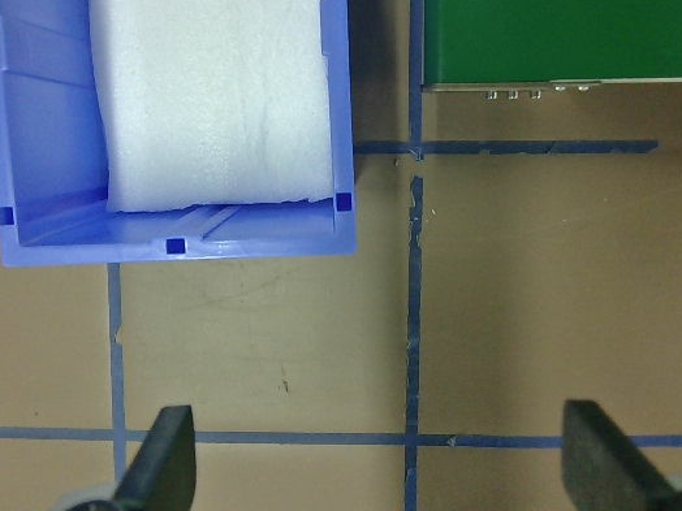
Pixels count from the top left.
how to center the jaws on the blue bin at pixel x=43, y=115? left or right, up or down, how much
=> Shift it 0.186m left and 0.086m up.
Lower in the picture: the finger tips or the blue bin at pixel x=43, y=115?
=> In the picture, the finger tips appear lower than the blue bin at pixel x=43, y=115.
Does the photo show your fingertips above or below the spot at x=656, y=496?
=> The fingertips appear above the spot at x=656, y=496 in the photo.
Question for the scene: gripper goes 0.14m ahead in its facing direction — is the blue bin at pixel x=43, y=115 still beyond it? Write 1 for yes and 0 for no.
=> 1
